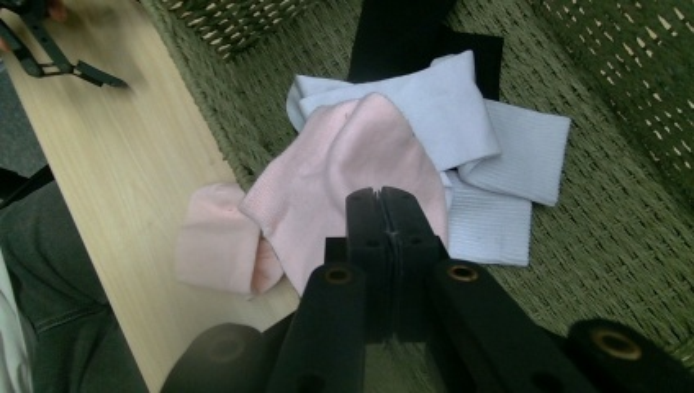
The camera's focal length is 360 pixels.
The camera depth at the spot at pixel (x=323, y=307) is 6.3 cm.
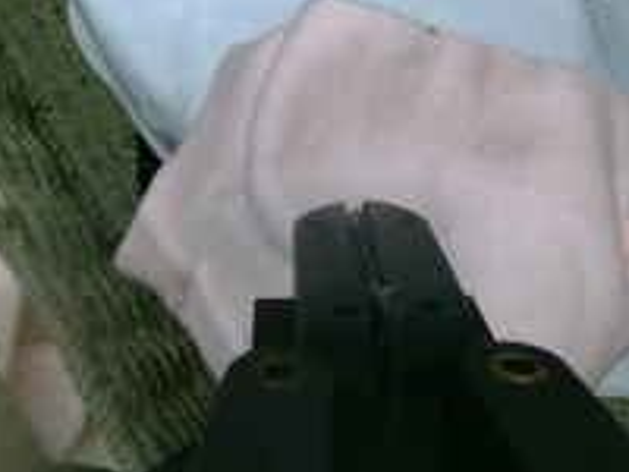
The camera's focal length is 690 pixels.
The camera depth at the spot at pixel (x=394, y=237) is 10.2 cm.
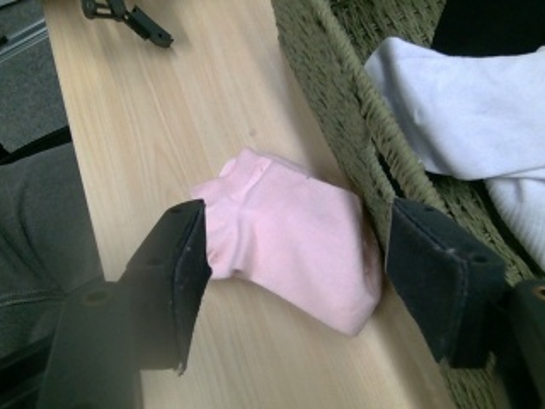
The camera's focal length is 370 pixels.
The camera depth at the spot at pixel (x=530, y=82) is 24.0 cm.
